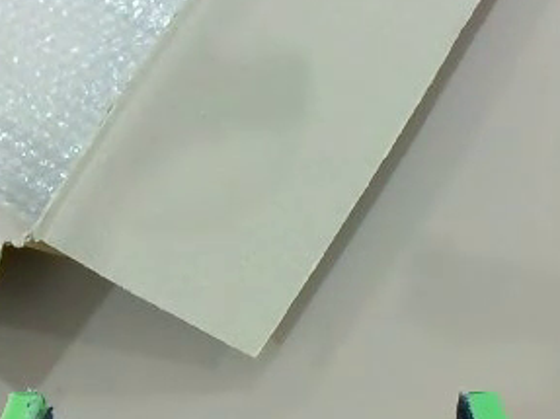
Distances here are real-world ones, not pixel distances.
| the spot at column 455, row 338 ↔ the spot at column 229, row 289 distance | 12.7cm |
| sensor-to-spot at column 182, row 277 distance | 32.1cm |
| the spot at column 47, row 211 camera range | 28.8cm |
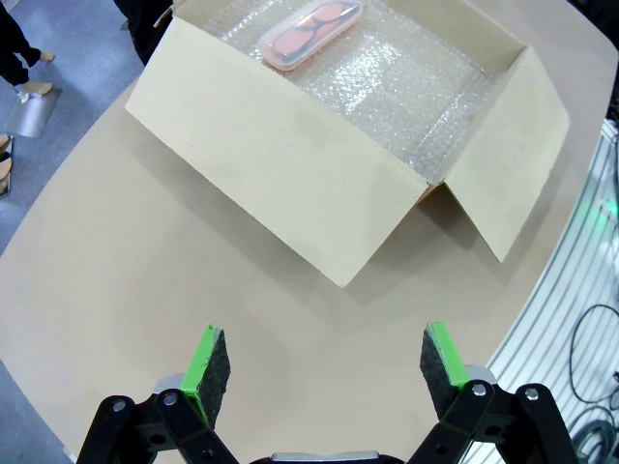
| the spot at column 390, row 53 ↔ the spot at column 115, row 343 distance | 51.1cm |
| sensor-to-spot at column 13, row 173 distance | 121.6cm |
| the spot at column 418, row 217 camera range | 39.4cm |
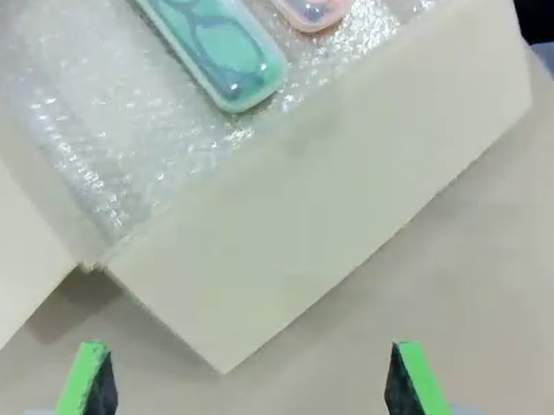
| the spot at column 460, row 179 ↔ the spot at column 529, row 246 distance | 8.8cm |
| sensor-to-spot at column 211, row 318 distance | 29.2cm |
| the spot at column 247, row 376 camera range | 34.1cm |
